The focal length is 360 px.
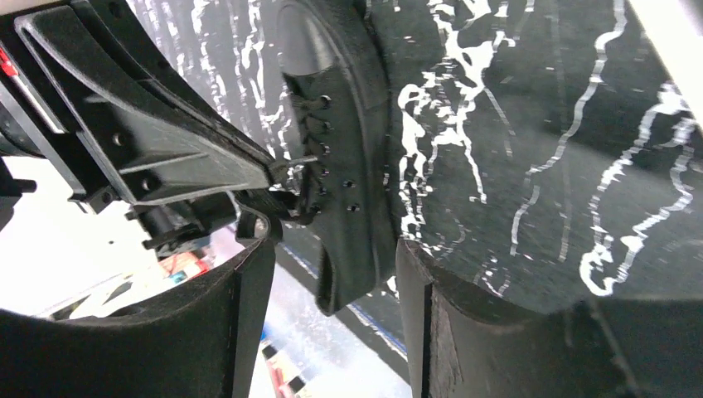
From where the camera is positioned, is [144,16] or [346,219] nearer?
[346,219]

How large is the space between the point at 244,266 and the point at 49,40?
13.7 cm

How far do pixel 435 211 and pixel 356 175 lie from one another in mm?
65

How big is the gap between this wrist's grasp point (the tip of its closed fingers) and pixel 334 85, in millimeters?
123

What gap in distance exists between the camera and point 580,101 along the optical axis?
0.548 feet

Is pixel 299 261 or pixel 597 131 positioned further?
pixel 299 261

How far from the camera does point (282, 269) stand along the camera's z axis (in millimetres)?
565

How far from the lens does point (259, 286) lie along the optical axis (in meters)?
0.119

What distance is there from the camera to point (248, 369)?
0.345 feet

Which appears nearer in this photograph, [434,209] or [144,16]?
[434,209]

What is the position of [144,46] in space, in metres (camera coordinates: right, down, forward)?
(-0.109, -0.082, 0.187)

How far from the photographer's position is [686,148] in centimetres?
14.6

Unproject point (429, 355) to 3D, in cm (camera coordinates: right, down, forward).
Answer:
(1.9, 3.7, 8.8)

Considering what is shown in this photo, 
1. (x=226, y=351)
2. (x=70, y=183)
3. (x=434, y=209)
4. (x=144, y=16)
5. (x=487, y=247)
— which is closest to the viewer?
(x=226, y=351)

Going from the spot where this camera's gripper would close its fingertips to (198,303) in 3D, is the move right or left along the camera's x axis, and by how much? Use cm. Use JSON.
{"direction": "left", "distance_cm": 2.7}

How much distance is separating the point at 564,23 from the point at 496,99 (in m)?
0.047

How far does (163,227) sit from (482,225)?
40.5 cm

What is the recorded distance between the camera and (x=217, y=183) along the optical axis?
8.05 inches

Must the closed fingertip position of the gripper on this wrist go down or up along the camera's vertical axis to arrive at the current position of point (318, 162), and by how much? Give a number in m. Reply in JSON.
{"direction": "up", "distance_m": 0.047}

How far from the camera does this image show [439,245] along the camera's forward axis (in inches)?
10.98

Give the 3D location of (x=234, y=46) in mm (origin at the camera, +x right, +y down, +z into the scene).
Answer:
(-126, -166, 381)

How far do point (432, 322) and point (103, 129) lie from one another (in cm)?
18.6

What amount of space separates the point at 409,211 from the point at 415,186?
0.027 metres

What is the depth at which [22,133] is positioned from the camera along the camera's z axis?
189 mm

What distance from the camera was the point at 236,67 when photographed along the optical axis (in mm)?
397

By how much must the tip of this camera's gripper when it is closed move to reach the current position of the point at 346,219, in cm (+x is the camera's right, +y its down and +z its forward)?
(0.4, -0.5, 12.0)

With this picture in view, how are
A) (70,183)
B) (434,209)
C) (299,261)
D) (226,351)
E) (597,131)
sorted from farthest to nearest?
1. (299,261)
2. (434,209)
3. (70,183)
4. (597,131)
5. (226,351)
